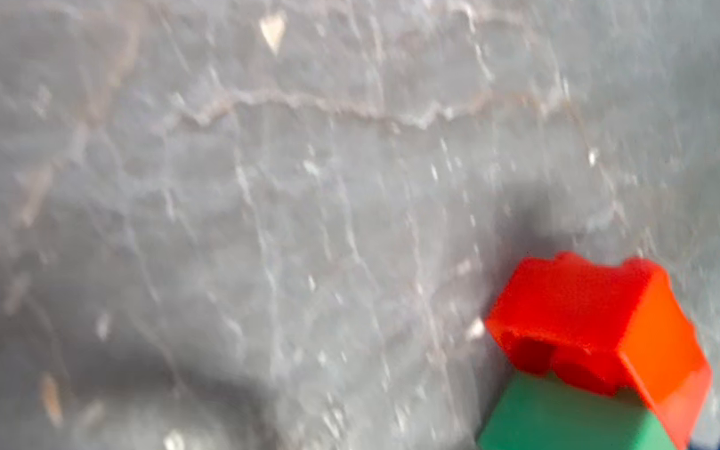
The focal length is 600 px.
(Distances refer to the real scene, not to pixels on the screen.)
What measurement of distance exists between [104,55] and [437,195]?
0.238 feet

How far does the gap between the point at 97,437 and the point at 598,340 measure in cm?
9.2

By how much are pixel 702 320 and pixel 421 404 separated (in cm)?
12.1

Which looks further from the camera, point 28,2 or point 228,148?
point 228,148

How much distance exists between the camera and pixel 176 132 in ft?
0.304

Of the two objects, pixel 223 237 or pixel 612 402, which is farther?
pixel 612 402

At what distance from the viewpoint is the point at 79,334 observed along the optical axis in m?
0.084

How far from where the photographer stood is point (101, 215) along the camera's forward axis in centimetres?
8.5

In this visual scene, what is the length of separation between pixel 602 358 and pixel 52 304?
3.93 inches

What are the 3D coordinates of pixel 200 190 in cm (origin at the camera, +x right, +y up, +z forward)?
(-2.7, 0.5, 9.5)

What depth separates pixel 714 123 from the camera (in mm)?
206

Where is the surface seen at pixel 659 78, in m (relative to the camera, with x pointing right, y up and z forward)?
(0.085, 0.040, 0.185)

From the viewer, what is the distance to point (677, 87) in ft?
0.629

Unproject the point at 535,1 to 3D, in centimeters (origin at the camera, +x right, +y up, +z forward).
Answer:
(4.1, 5.0, 14.9)

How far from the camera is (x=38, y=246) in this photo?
8.0cm

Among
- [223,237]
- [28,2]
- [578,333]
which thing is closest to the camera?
[28,2]

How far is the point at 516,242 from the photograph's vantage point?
0.480 feet

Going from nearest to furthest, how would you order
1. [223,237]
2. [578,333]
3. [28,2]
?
[28,2] < [223,237] < [578,333]

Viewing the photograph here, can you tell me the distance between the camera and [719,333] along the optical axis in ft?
0.697

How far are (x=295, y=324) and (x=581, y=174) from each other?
0.091 metres

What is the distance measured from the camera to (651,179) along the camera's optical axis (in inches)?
7.24

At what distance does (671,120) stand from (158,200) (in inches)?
6.29

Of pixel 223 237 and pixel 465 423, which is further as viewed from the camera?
pixel 465 423
